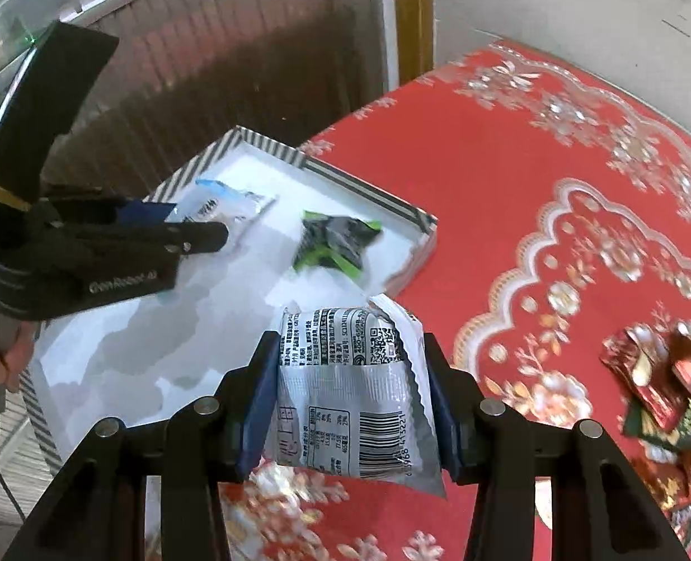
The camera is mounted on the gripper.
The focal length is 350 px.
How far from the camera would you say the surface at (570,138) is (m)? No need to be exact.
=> 0.30 meters.
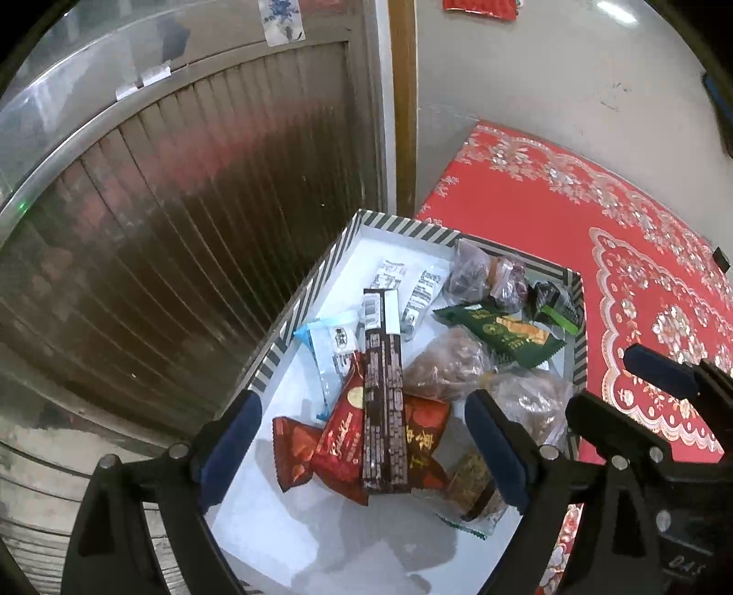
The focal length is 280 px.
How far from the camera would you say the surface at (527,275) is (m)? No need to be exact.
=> 0.23 meters.
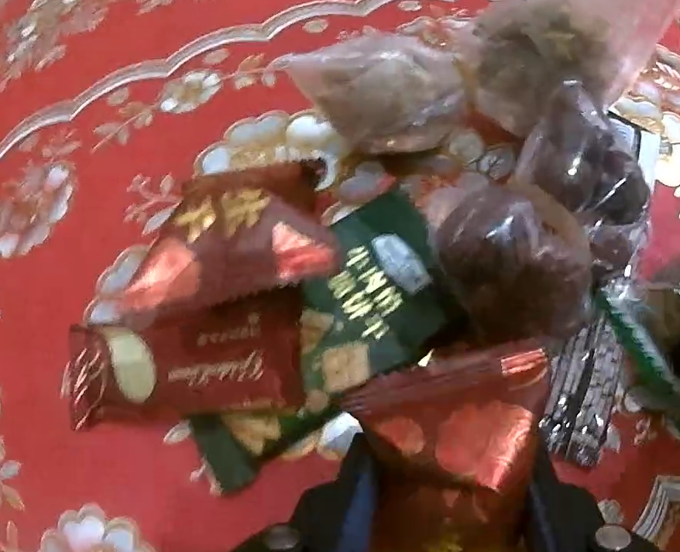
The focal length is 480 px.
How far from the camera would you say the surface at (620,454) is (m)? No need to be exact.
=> 0.12 meters.
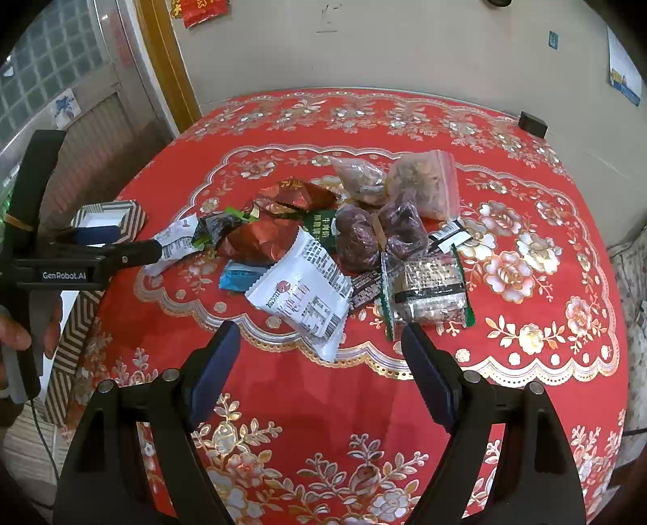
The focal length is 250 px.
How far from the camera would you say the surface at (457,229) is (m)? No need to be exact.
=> 0.21 meters.
